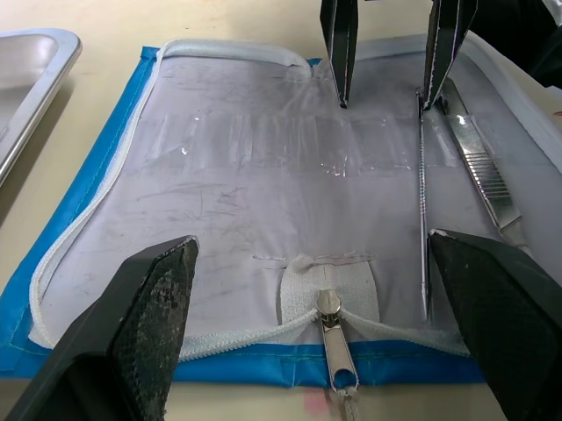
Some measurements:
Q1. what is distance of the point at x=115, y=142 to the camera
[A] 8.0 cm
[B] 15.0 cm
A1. B

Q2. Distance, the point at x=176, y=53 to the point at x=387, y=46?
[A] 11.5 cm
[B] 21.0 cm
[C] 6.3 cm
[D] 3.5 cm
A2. A

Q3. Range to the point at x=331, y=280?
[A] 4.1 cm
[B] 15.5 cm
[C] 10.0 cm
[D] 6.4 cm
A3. C

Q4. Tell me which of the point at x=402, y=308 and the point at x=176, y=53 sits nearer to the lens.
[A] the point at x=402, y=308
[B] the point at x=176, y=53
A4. A

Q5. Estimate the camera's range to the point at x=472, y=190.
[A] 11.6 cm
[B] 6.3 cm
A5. A

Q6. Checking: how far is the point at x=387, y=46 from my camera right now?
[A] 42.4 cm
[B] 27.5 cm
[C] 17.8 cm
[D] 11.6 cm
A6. C

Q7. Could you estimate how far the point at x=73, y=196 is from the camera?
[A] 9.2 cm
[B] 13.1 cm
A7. B

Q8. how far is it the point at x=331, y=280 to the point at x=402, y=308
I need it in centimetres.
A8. 2.1 cm.

